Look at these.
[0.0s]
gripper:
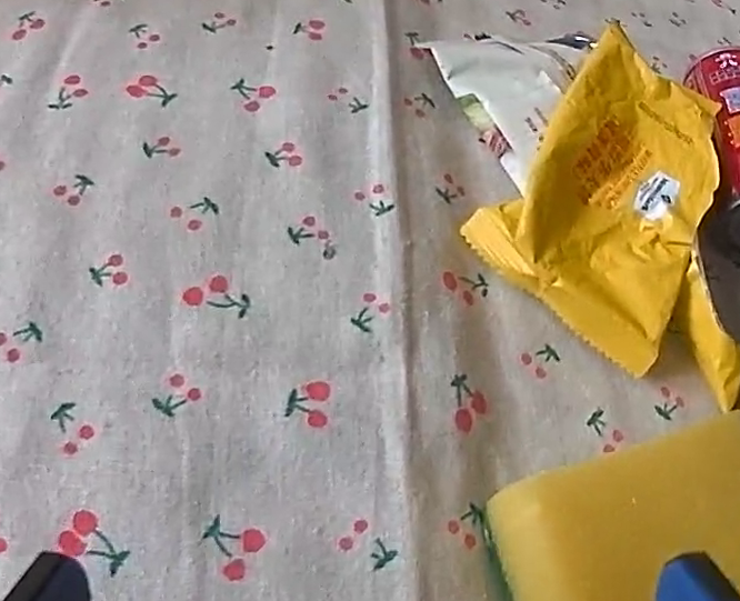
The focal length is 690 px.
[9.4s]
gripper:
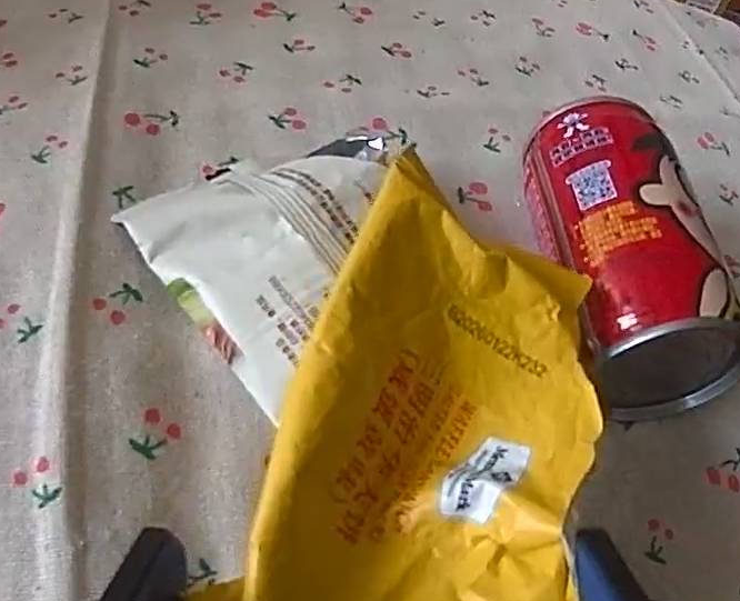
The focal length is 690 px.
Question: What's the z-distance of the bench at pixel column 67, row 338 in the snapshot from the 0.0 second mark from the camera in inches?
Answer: 6.9

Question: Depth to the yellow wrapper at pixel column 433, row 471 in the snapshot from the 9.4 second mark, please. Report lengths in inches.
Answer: 4.8

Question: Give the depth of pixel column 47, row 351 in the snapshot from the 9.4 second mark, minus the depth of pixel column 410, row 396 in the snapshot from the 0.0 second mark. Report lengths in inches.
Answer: -1.1

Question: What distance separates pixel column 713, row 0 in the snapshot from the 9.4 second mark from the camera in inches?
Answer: 43.0

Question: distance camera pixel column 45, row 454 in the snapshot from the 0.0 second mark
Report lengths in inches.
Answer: 6.2

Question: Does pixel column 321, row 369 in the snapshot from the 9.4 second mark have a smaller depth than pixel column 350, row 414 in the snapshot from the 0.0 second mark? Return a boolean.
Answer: True

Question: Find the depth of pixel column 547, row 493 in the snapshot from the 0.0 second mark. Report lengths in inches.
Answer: 6.1

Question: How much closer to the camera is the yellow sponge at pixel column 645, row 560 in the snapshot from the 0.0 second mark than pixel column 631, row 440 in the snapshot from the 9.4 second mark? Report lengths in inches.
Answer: 1.2

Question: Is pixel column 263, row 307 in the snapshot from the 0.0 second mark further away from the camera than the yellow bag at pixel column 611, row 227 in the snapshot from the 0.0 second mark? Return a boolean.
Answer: False

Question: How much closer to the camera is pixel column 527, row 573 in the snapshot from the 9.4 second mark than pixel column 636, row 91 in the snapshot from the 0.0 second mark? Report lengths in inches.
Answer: 5.1

